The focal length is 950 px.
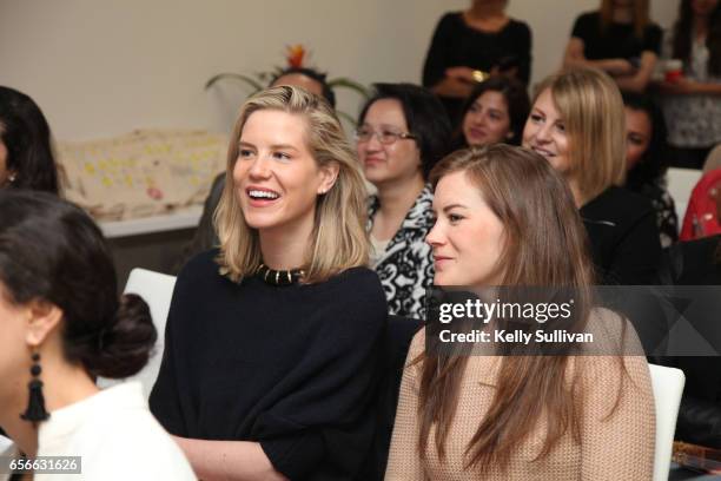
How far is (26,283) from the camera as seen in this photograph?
1246 millimetres

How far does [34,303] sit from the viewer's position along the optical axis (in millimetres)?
1256

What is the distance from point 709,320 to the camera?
2219 mm

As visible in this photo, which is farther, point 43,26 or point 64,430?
point 43,26

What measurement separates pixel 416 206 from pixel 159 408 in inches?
44.9

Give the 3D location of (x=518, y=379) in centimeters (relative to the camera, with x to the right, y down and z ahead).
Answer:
(29, 25, 173)

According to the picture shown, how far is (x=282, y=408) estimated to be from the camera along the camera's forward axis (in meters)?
1.97

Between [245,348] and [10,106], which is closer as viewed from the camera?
[245,348]

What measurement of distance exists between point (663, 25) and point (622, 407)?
6218 mm

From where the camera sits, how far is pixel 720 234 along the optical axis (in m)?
2.39

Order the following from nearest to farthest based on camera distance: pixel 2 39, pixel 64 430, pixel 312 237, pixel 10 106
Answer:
pixel 64 430 → pixel 312 237 → pixel 10 106 → pixel 2 39

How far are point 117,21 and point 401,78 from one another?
6.69 ft

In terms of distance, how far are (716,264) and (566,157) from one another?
2.54ft

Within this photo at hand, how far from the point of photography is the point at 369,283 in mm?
2074

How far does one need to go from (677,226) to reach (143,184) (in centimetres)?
237

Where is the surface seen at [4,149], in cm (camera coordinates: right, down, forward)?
(-98, -25, 262)

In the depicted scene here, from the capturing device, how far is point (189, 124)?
5.01 m

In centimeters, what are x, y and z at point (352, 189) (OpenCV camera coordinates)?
(-2, -12, 223)

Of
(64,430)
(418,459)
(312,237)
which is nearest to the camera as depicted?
(64,430)

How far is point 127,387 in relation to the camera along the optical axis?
1.30 m

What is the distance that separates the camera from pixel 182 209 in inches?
176

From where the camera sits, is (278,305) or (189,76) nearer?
(278,305)

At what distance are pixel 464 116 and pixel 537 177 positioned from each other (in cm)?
207
